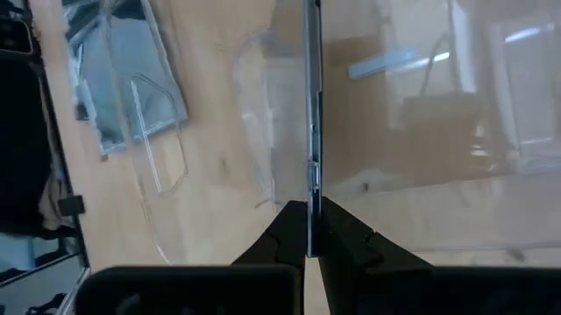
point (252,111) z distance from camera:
253 millimeters
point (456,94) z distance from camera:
184 millimeters
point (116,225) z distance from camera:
352 millimeters
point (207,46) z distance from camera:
266 millimeters
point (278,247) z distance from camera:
67 millimeters
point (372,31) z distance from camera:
202 millimeters
